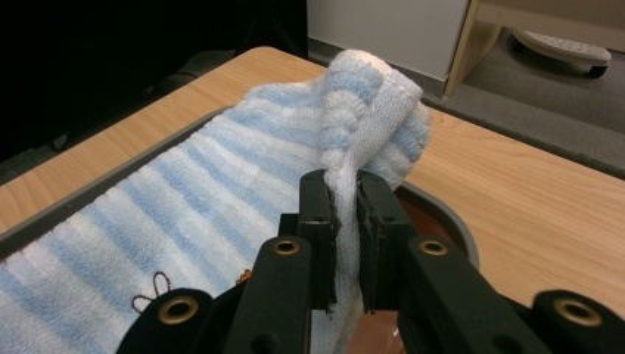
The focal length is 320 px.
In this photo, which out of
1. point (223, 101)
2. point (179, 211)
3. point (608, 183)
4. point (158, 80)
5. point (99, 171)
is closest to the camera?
point (179, 211)

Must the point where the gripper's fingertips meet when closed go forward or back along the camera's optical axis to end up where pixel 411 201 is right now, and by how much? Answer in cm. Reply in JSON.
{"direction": "forward", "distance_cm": 6.3}

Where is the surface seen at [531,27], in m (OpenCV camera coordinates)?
(0.710, -0.483, 1.028)

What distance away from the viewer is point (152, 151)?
203mm

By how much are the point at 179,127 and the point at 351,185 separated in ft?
1.033

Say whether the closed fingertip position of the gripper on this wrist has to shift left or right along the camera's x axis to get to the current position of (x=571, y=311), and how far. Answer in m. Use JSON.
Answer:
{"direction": "right", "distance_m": 0.035}

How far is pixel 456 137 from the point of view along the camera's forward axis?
0.327 m

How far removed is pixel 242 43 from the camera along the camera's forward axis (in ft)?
4.372

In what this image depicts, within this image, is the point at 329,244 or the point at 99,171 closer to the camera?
the point at 329,244

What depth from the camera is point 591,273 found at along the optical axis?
22.6 cm

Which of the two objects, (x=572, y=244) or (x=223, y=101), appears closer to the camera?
(x=572, y=244)

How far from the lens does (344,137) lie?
0.333 ft

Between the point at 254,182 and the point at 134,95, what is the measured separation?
143.6 centimetres

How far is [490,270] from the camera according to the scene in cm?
23.2

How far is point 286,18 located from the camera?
1.241m

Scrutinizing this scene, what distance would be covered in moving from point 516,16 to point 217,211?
4.096 feet

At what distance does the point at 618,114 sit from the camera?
1.193m

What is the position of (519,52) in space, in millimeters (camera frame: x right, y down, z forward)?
(996, -596, 1525)

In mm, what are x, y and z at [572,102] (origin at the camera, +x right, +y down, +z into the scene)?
(1030, -293, 1255)

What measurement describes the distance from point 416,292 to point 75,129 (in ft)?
5.003

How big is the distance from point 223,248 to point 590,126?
4.876ft

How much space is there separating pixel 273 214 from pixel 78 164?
28.7 centimetres

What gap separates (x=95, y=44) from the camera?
44.59 inches

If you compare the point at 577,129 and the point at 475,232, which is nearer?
the point at 475,232

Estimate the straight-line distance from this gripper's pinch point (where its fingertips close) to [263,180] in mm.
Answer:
63

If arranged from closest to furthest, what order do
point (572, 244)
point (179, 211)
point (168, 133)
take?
point (179, 211) → point (572, 244) → point (168, 133)

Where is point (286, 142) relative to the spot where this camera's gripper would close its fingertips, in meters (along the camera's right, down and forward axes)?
(-0.022, -0.025, 0.061)
